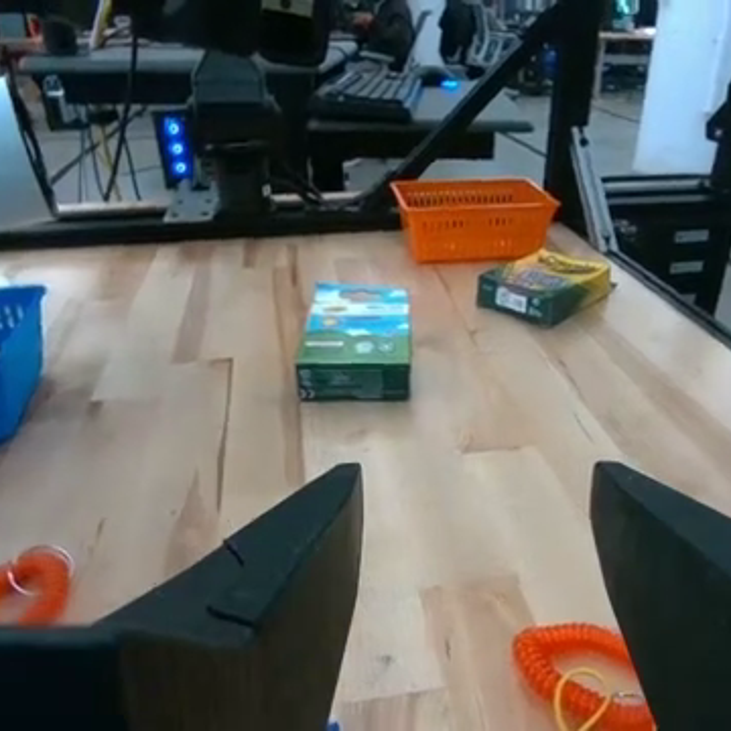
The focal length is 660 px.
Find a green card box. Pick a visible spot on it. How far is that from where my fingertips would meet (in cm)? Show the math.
Where the fingertips would meet: at (482, 487), depth ≈ 11.0 cm
Green card box: at (358, 338), depth ≈ 44.2 cm
Ahead = object depth - fingertip depth = 44.2 - 11.0 = 33.2 cm
Right of the fingertips ≈ -5.3 cm
Down from the fingertips ≈ -4.2 cm
Total distance = √(ahead² + right² + down²) = √(33.2² + (-5.3)² + (-4.2)²) = 33.9 cm
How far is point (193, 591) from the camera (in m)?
0.063
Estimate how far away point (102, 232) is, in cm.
69.0
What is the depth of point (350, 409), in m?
0.415
